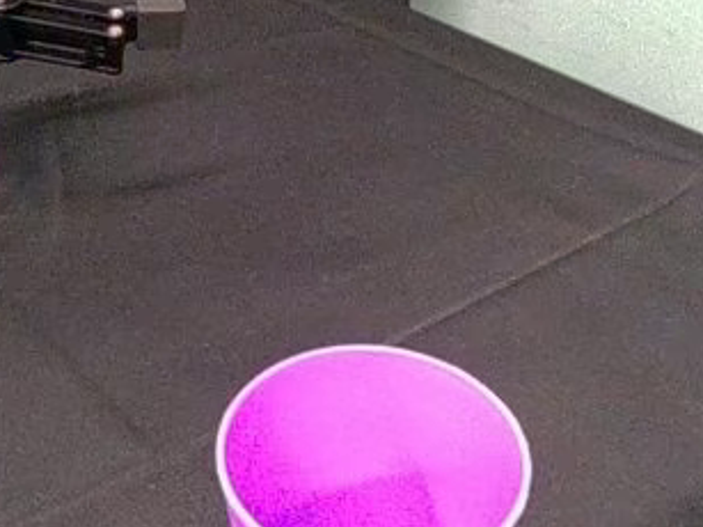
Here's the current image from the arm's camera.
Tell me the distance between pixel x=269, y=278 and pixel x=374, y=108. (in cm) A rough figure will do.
approx. 17 cm
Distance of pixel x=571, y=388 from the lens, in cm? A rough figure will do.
approx. 33 cm
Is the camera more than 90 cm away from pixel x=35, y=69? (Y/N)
N
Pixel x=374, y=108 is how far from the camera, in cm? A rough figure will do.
approx. 50 cm
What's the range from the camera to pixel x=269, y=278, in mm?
approx. 369 mm
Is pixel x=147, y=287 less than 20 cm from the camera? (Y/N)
N
